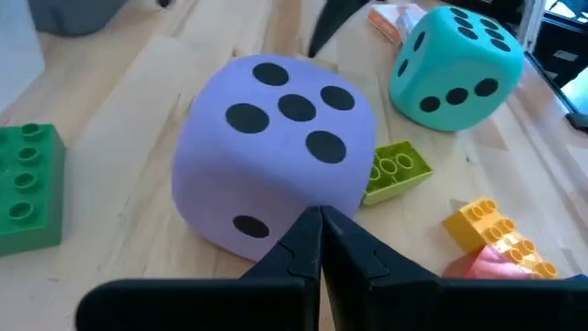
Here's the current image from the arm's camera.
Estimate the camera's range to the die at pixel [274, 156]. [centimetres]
10.6

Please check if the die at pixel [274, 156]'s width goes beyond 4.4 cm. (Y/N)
Y

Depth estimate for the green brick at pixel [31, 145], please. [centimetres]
15.1

